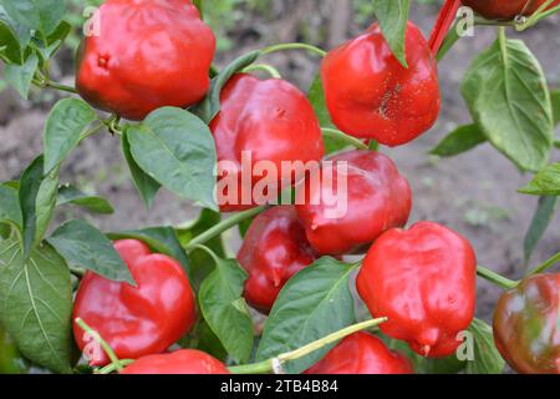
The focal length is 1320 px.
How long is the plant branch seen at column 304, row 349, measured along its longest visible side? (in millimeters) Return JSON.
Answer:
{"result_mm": 83}
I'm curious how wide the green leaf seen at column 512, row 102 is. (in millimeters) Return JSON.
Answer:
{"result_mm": 54}
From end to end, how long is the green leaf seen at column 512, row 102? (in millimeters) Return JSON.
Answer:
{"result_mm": 90}
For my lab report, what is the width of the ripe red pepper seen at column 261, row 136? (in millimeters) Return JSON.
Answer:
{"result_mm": 66}
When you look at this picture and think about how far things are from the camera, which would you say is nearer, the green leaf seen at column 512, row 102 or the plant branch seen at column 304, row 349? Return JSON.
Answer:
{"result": "plant branch"}
